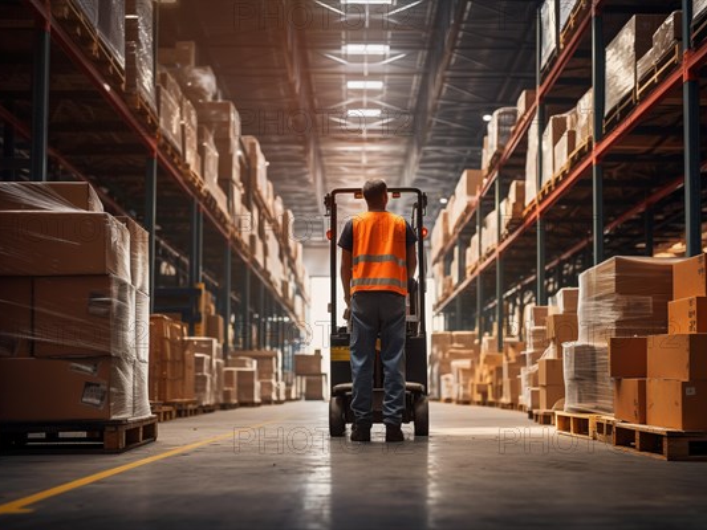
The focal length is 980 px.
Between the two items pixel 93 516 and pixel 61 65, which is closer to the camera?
pixel 93 516

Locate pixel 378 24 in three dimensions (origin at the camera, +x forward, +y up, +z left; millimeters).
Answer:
(22761, 5580, -584)

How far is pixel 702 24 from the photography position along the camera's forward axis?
9.09m

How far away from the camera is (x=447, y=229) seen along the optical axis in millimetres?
29285

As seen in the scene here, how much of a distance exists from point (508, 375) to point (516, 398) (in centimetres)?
44

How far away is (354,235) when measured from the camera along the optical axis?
6.74 m

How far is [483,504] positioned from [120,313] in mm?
3478

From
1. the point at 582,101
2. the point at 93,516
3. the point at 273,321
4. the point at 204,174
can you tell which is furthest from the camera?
the point at 273,321

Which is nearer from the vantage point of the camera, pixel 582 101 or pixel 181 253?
pixel 582 101

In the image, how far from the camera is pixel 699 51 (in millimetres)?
9108

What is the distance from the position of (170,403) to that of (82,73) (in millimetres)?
4722

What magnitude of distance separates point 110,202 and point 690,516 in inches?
539

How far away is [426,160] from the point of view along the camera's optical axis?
101ft

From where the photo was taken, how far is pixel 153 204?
13.5 metres

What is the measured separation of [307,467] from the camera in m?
4.87

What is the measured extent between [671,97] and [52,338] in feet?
23.6

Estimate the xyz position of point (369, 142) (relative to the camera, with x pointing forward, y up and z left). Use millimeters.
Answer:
(30762, 3843, -499)

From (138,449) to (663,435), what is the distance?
130 inches

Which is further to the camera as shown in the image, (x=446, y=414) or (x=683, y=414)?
(x=446, y=414)

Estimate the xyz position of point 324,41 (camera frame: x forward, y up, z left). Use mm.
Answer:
(23524, 5351, 698)

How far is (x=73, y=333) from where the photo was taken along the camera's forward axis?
603 centimetres

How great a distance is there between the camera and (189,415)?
14.9 metres

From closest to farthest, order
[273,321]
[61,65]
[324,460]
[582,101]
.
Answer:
[324,460] < [61,65] < [582,101] < [273,321]
